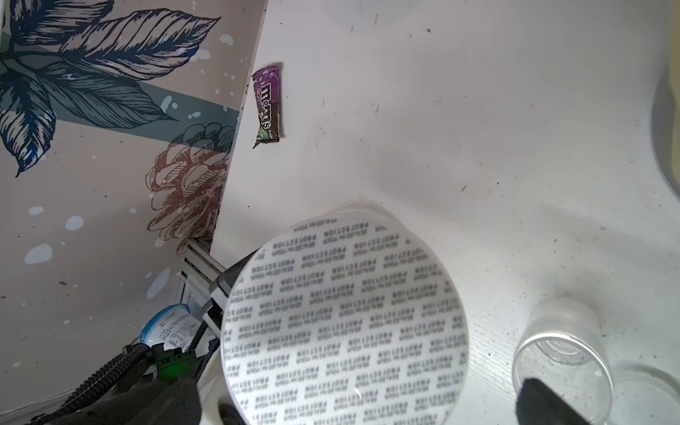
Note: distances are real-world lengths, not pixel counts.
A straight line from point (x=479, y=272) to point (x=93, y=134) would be 59 centimeters long.
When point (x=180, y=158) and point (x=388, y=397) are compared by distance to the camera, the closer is point (x=388, y=397).
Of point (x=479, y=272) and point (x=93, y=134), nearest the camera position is point (x=479, y=272).
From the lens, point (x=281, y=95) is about 56 centimeters away.
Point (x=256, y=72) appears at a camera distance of 57 centimeters.
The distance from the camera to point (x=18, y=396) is 59 centimeters.
